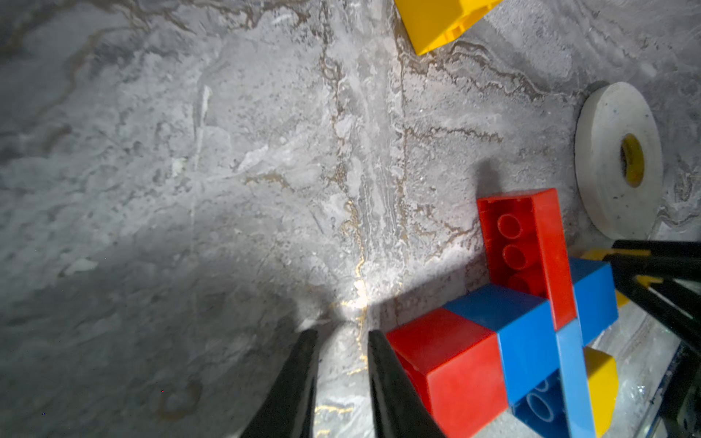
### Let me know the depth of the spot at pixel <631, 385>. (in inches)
8.1 in or so.

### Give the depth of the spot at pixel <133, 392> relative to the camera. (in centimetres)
The spot at pixel <133, 392> sits about 8.2 cm away.

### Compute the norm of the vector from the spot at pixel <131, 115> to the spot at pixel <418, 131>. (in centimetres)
That's roughly 12.3 cm.

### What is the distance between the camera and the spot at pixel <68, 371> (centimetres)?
Depth: 7.6 cm.

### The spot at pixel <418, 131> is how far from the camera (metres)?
It's roughly 0.132 m from the lens.

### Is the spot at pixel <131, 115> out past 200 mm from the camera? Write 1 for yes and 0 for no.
0

